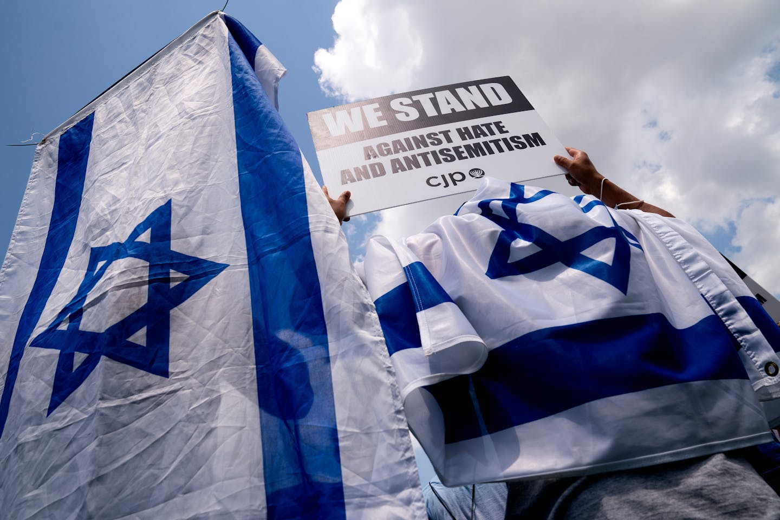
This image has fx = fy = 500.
State how much farther from the camera the white sign board located at (432, 144) is than pixel (595, 252). Tell me briefly.
The white sign board located at (432, 144) is 0.525 metres farther back.
From the camera, how far is pixel (427, 394)? Tell me briefly.
0.673 metres from the camera.
Does pixel (162, 376) lie beyond 0.4 metres of the camera? Reply YES or NO.
YES
